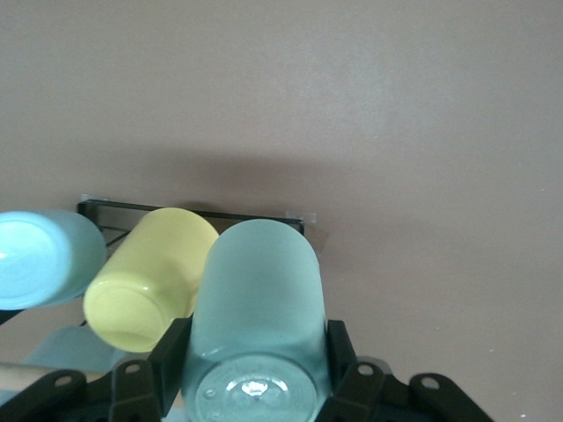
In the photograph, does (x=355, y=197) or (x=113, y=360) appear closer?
(x=113, y=360)

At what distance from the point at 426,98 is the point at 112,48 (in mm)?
290

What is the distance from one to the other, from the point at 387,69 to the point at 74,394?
316mm

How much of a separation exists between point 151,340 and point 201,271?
5.0 cm

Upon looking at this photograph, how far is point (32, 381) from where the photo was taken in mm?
213

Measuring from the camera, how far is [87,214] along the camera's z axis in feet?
1.13

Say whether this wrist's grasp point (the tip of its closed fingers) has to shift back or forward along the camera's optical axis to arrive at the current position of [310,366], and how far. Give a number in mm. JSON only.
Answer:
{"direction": "back", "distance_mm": 40}

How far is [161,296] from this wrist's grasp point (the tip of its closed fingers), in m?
0.07

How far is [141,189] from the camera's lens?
1.111 ft

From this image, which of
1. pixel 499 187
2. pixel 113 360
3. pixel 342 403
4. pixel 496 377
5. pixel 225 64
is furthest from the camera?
pixel 496 377

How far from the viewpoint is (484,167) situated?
1.070 ft

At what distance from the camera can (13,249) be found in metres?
0.20

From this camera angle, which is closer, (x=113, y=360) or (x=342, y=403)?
(x=342, y=403)

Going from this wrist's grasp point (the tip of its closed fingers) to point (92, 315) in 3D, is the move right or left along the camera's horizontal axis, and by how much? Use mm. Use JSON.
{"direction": "left", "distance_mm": 98}

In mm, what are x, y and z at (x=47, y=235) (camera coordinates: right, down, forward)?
(-140, 14, 201)

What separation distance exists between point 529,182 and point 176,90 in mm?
349

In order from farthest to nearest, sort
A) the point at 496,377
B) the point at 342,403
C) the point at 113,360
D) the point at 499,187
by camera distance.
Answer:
the point at 496,377 → the point at 499,187 → the point at 113,360 → the point at 342,403

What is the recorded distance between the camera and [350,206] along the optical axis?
13.34 inches

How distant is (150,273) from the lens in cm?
19.3

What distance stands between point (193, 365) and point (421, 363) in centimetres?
34.2

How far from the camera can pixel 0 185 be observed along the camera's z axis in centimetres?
34.0

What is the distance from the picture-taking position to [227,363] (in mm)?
119

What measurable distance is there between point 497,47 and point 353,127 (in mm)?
142

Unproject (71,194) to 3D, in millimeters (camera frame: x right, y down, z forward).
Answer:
(-214, -18, 342)

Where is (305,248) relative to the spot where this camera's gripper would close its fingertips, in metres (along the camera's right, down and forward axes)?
(0.023, -0.040, 0.027)

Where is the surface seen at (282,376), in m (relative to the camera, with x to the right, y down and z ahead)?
(0.000, 0.059, 0.121)
